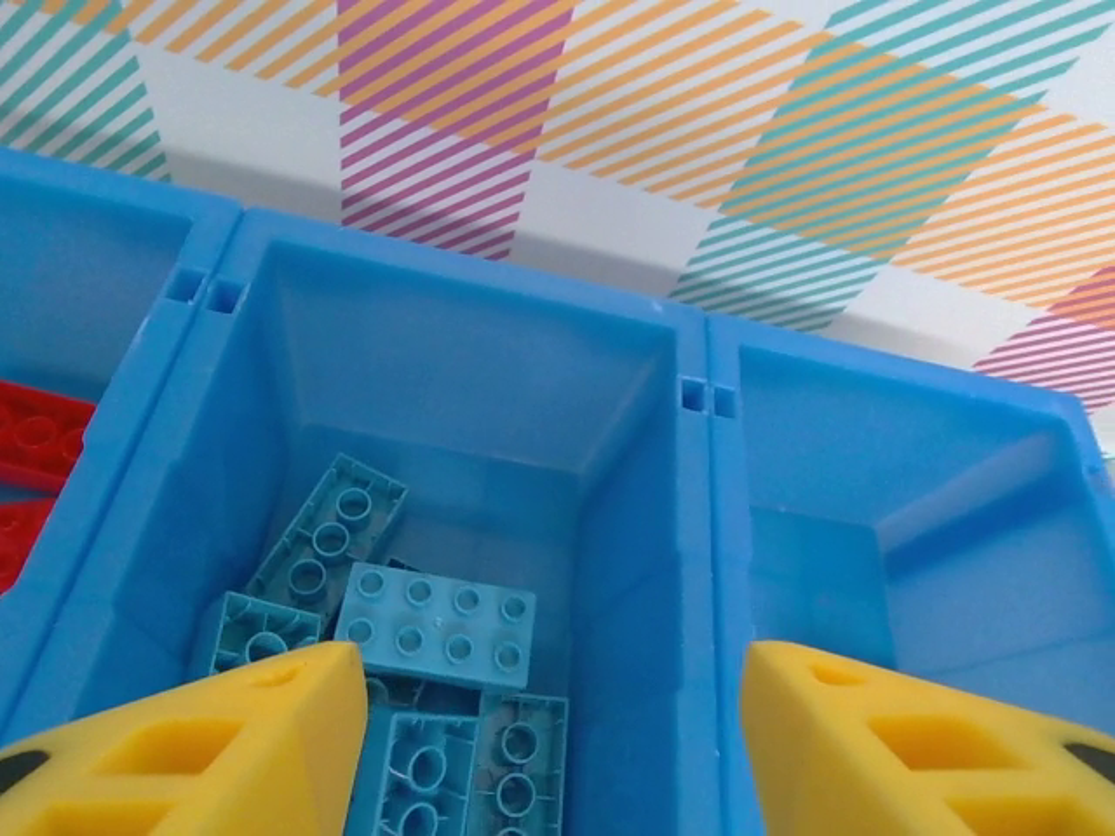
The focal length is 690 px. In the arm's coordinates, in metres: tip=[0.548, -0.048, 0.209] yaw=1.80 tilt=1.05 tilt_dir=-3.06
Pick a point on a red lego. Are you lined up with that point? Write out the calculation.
Red lego: pixel (40, 422)
Going straight down, the gripper lands at: (431, 783)
Gap right in the image ≈ -0.152 m
Gap up in the image ≈ 0.114 m
Image right, in the arm's axes = (cos(yaw), sin(yaw)) = (cos(1.80), sin(1.80)) = (-0.227, 0.974)
Image up, in the arm's axes = (-sin(yaw), cos(yaw)) = (-0.974, -0.227)
Move = gap right × image right + gap up × image up = -0.152 × (-0.227, 0.974) + 0.114 × (-0.974, -0.227) = (-0.077, -0.174) m
Goal = tip + move = (0.548, -0.048) + (-0.077, -0.174) = (0.471, -0.222) m
Length of the move = √((-0.077)² + (-0.174)²) = 0.190 m
Lined up (within 0.02 m)? 0.190 ≥ 0.02, so no
